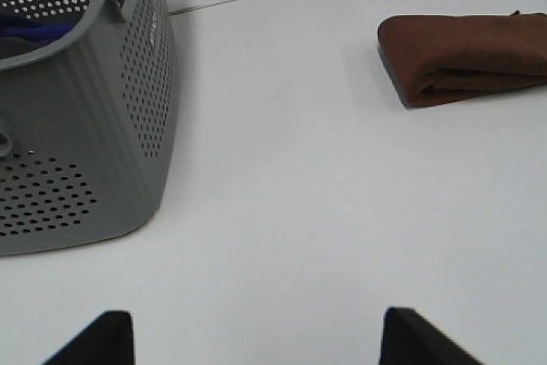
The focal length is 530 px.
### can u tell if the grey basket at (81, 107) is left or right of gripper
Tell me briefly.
Left, as far as I can tell.

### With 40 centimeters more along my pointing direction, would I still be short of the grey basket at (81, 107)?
No

